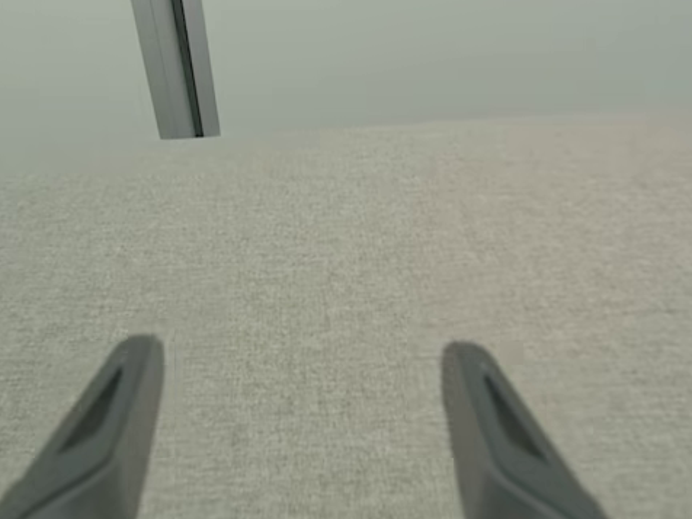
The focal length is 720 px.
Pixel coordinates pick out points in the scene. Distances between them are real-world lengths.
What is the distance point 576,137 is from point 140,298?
262 millimetres

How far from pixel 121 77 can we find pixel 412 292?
525mm

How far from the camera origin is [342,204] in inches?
13.27

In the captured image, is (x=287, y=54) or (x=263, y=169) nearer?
(x=263, y=169)

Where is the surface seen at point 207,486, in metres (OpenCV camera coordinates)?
(-0.040, 0.065, 0.196)

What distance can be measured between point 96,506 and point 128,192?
0.300 metres

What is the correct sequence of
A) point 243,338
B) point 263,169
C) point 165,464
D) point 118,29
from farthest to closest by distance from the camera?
point 118,29
point 263,169
point 243,338
point 165,464

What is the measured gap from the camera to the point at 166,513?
0.617 feet

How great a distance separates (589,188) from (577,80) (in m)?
0.404

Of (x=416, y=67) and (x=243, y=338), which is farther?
(x=416, y=67)

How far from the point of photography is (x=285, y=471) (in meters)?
0.200

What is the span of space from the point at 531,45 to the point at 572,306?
490 millimetres

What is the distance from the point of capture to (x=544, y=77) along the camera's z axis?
709 mm

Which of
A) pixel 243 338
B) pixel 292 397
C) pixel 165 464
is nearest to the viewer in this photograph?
pixel 165 464

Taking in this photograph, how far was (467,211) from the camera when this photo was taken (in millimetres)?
327

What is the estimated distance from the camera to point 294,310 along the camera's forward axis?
264 millimetres

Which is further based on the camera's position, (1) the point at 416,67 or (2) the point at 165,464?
(1) the point at 416,67

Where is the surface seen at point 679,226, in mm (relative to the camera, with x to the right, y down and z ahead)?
(143, -14, 313)

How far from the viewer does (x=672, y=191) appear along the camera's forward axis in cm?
34.3

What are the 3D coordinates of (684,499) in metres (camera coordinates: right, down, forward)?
(0.092, 0.066, 0.191)

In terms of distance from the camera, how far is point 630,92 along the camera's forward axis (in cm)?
71.8

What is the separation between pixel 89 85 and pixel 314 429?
0.586 meters

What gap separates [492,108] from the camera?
72.6cm
